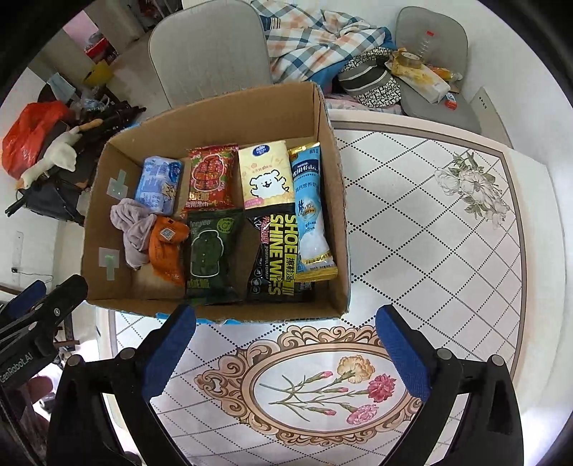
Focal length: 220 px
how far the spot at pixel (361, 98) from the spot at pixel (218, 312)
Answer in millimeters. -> 897 millimeters
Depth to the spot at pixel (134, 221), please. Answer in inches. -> 10.1 inches
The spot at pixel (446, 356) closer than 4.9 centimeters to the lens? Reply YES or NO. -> NO
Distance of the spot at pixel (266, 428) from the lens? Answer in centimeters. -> 24.5 centimeters
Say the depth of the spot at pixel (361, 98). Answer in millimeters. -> 702 millimeters
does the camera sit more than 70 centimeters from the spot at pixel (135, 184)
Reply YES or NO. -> NO
